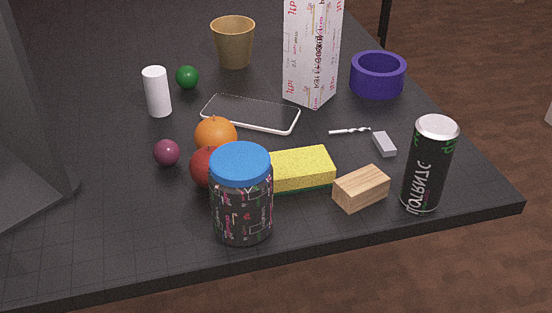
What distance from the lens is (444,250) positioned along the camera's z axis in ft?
5.407

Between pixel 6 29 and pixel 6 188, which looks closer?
pixel 6 29

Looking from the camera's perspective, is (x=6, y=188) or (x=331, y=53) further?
(x=331, y=53)

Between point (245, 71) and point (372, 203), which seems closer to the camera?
point (372, 203)

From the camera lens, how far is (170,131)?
0.819 m

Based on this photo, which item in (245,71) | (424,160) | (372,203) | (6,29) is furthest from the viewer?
(245,71)

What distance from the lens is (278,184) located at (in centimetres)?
68.7

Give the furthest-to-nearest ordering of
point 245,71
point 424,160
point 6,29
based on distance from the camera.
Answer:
point 245,71 → point 424,160 → point 6,29

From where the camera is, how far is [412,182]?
64.5 cm

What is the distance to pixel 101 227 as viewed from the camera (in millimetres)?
654

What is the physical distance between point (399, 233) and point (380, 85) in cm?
30.9

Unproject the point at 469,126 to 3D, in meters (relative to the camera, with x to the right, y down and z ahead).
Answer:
(0.848, -0.130, 2.192)

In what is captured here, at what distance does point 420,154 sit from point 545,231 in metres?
1.358

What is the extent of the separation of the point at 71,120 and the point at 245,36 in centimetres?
34.2

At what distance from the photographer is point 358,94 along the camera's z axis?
90.6 cm

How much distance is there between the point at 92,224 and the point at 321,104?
1.406 ft

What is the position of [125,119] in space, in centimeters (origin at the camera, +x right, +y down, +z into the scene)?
(-25.4, -6.2, 84.4)

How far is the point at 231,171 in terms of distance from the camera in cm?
56.8

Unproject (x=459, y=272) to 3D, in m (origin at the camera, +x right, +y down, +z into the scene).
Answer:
(0.578, 0.366, 1.578)

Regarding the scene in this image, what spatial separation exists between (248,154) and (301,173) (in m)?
0.121

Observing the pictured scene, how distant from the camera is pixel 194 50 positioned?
1039mm

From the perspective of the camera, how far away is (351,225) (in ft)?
2.163

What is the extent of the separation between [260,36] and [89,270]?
0.661 m
